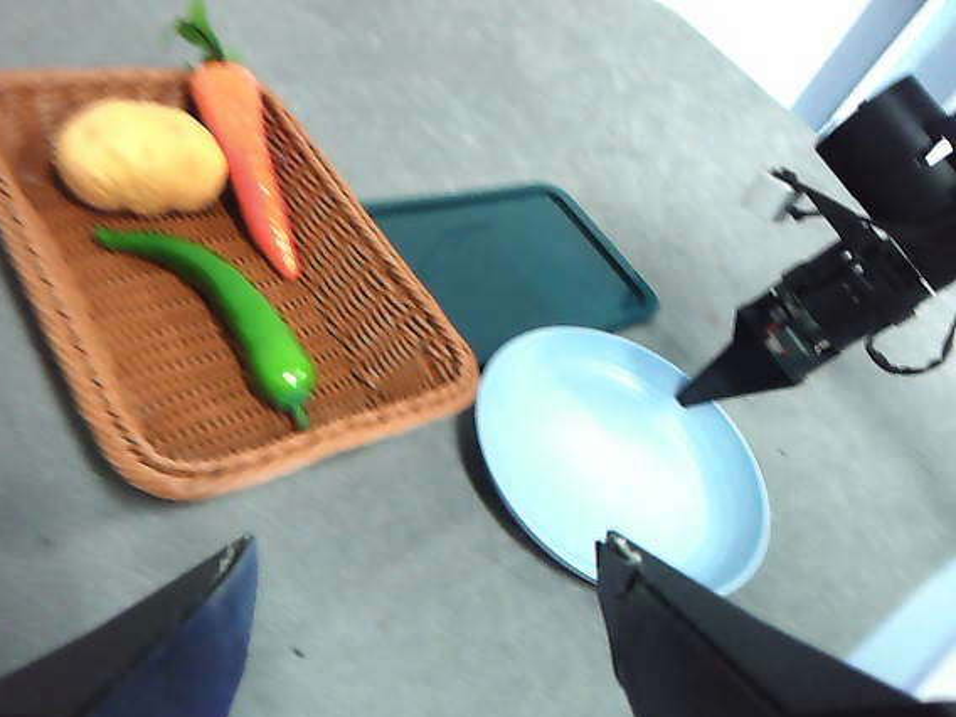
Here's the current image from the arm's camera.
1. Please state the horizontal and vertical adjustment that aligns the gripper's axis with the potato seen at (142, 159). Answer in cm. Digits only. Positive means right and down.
-16.1, -5.0
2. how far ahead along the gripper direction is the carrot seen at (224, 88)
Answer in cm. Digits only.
39.3
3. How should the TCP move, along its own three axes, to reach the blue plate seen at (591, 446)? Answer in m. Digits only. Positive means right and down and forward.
+0.105, +0.127, +0.341
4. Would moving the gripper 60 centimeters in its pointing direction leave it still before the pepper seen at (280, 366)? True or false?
False.
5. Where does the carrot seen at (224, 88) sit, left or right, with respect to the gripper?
left
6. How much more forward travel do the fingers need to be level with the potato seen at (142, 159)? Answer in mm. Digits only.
337
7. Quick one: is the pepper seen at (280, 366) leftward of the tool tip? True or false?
True.
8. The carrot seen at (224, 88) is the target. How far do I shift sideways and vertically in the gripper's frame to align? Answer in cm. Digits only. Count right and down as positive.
-12.6, -8.9
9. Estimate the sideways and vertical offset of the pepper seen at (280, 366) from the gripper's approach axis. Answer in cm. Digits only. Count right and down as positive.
-7.7, +4.6
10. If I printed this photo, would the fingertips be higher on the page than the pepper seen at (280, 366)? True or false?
False.
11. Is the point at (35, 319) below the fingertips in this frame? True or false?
False.
